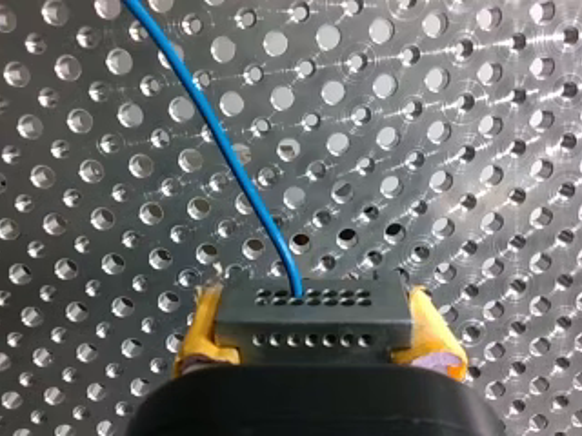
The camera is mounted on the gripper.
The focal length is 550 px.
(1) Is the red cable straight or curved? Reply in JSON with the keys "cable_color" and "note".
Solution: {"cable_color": "blue", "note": "There is no red cable; the cable in view is blue, and it curves gently."}
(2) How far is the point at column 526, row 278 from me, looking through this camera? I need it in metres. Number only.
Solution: 0.234
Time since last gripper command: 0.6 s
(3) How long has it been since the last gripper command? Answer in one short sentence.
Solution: It has been 0.6 s since the last gripper command.
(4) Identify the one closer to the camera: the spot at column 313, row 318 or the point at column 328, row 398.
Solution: point at column 328, row 398
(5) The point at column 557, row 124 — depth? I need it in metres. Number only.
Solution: 0.217
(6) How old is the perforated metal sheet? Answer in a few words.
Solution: Can't tell from the photo.
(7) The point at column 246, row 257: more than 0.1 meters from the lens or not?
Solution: Yes
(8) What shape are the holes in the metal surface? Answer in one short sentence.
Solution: The holes are round.
